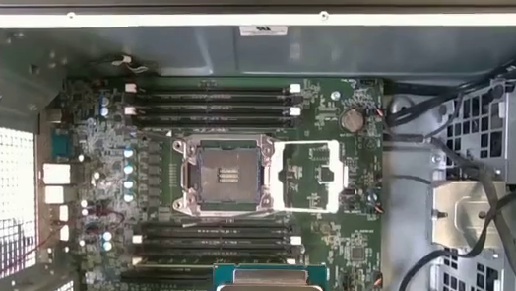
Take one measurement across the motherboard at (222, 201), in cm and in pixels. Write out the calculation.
True size ≈ 28.6 cm
Edge pixels: (73, 204), (380, 198)
Apparent size = √((380 - 73)² + (204 - 198)²) = 307 px
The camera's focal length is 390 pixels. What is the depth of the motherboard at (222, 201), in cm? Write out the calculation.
Depth = focal length × true size / apparent size = 390 × 28.6 / 307 = 36.3 cm
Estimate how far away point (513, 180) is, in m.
0.282
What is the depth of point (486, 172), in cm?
29.1
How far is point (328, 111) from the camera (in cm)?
36.1
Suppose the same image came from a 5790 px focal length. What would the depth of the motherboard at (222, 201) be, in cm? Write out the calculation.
Depth = focal length × true size / apparent size = 5790 × 28.6 / 307 = 539.4 cm
